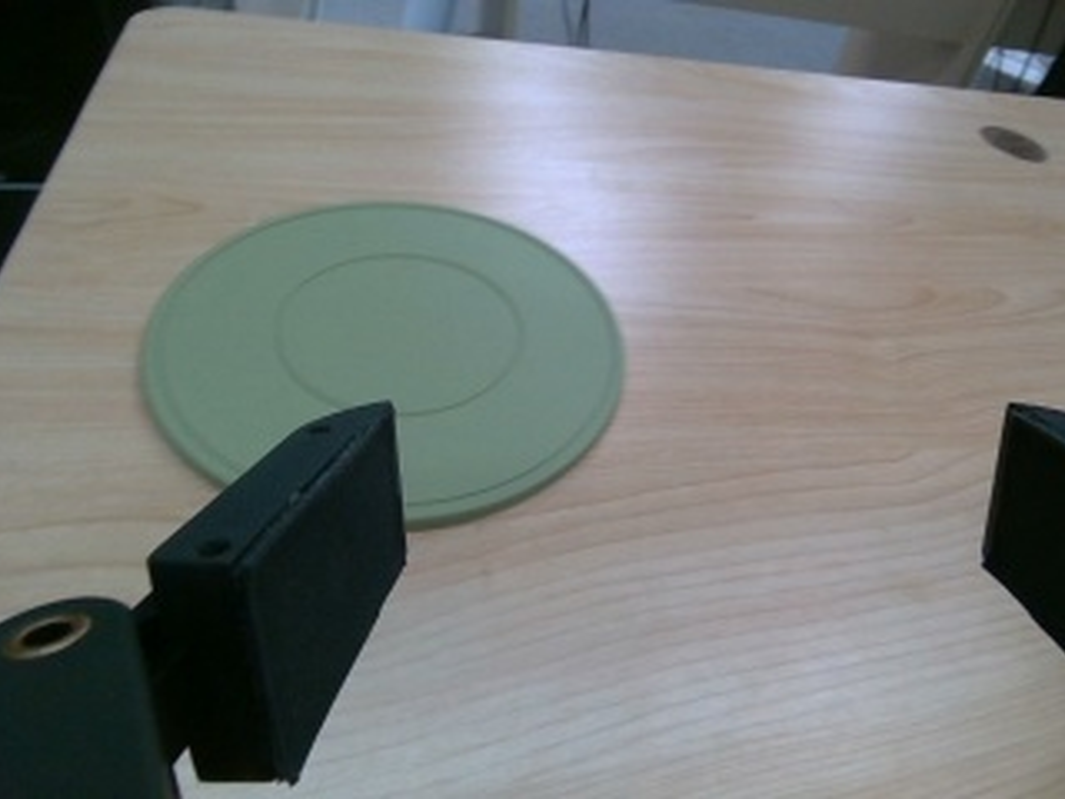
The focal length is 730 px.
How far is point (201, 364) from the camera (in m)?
0.228
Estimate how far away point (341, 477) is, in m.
0.078
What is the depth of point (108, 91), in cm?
32.8
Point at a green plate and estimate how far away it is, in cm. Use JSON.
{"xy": [384, 354], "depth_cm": 24.6}
